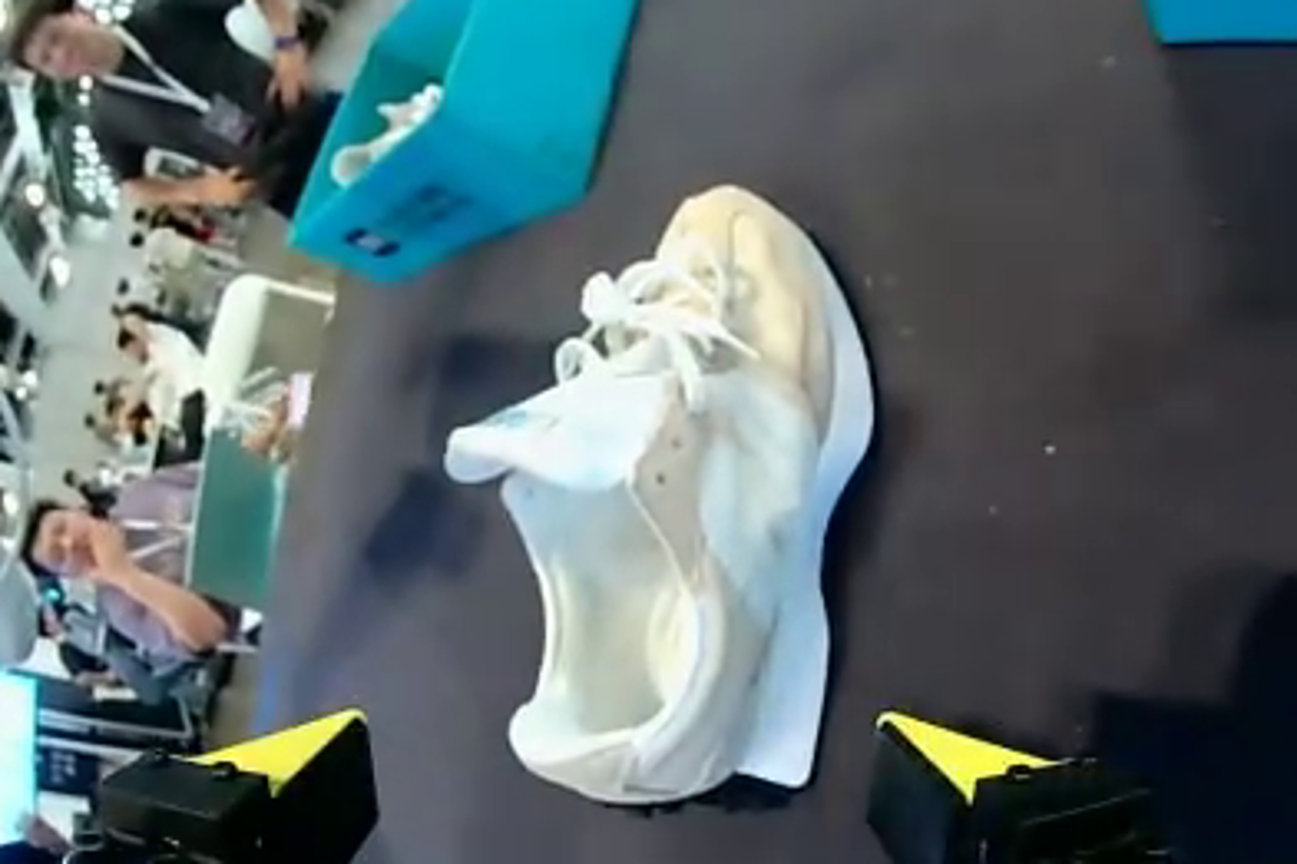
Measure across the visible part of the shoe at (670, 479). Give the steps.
True size ≈ 21.7 cm
Opposite edges: (621, 271), (742, 777)
Apparent size = √((742 − 621)² + (777 − 271)²) = 520 px
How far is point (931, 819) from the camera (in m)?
0.08
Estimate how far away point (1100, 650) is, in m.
0.20
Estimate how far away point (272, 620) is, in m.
0.86
